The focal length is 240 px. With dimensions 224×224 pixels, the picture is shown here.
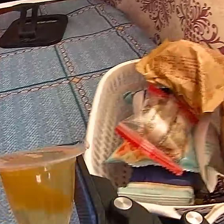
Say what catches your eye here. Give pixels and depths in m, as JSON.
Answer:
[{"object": "jelly cup", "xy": [40, 189], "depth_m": 0.097}, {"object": "basket", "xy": [115, 111], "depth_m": 0.257}]

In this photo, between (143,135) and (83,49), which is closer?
(143,135)

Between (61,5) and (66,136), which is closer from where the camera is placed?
(66,136)

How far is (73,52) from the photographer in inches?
16.40

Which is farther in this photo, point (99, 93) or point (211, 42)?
point (211, 42)

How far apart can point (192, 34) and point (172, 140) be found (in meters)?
0.193

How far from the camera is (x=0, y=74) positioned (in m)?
0.370

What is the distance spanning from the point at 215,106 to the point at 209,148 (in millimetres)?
32

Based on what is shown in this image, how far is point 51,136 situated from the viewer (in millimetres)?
277

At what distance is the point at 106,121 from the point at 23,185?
146 millimetres

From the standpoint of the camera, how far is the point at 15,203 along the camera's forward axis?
99mm

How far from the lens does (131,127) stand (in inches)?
6.97

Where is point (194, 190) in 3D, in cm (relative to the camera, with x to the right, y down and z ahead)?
(6.5, 5.7, 17.0)

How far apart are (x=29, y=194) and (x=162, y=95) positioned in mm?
145

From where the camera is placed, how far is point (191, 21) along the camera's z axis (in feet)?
0.989

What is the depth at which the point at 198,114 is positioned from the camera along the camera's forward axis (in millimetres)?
202

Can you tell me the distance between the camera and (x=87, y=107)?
0.312 metres

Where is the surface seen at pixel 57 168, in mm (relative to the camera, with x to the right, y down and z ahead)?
(-22, 24, 99)
